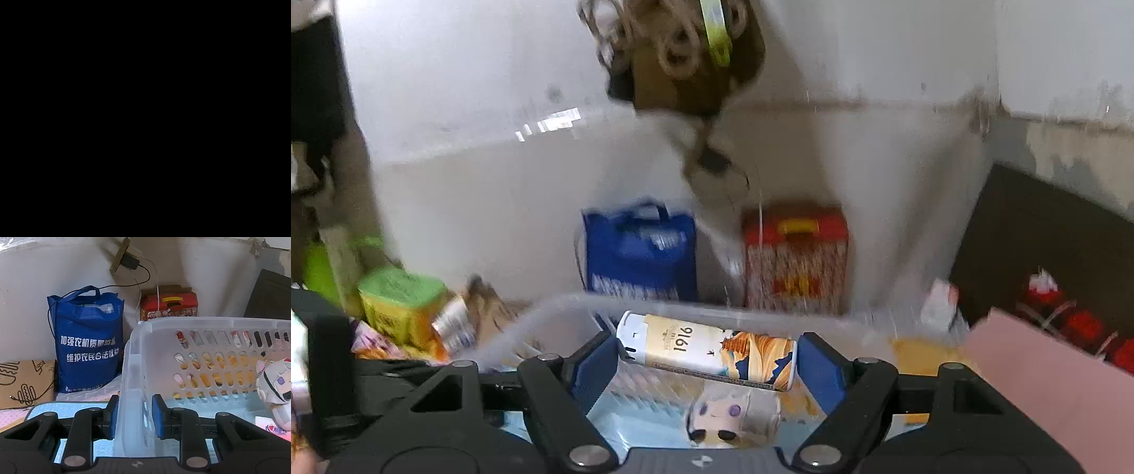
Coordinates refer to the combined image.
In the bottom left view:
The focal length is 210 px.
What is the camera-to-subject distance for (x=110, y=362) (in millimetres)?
760

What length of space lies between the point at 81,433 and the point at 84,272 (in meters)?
0.74

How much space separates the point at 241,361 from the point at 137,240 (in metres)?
0.69

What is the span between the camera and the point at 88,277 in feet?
2.37

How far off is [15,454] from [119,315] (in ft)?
2.18

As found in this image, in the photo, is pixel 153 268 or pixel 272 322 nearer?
pixel 272 322

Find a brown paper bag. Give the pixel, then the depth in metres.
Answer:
(19, 384), 0.695 metres

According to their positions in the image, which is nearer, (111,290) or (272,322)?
(272,322)

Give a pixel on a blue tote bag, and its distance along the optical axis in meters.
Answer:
(88,342), 0.680 meters

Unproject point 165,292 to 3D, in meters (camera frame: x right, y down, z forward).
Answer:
(0.092, -0.281, 0.890)

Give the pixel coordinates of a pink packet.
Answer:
(273,430)

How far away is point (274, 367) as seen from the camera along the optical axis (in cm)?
21.8

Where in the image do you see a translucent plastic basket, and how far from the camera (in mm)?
(226, 323), 222 mm

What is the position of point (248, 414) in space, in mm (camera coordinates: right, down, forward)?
(127, 72, 224)

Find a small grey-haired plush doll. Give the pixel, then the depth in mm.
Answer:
(282,392), 191 mm

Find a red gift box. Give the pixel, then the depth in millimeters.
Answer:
[168, 307], 877 millimeters

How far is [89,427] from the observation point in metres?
0.08

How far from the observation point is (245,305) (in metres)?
1.14

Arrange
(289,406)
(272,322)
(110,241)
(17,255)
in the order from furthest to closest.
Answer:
(110,241) → (17,255) → (272,322) → (289,406)

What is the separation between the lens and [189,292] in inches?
37.03

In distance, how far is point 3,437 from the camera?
0.207 ft

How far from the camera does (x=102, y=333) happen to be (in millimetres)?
687
